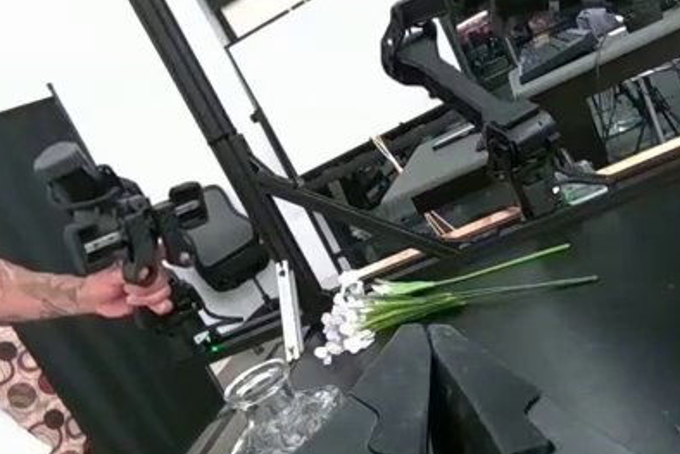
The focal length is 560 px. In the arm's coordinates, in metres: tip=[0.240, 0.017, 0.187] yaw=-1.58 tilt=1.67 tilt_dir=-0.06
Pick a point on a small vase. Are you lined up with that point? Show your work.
Small vase: at (285, 413)
Spot straight below the gripper: below the image
Gap right in the image ≈ -0.127 m
Gap up in the image ≈ 0.221 m
Image right, in the arm's axes = (cos(yaw), sin(yaw)) = (cos(-1.58), sin(-1.58)) = (-0.009, -1.000)
Image up, in the arm's axes = (-sin(yaw), cos(yaw)) = (1.000, -0.009)
Move = gap right × image right + gap up × image up = -0.127 × (-0.009, -1.000) + 0.221 × (1.000, -0.009) = (0.222, 0.125) m
Goal = tip + move = (0.240, 0.017) + (0.222, 0.125) = (0.462, 0.142) m
Length of the move = √(0.222² + 0.125²) = 0.255 m
Lined up (within 0.02 m)? 0.255 ≥ 0.02, so no
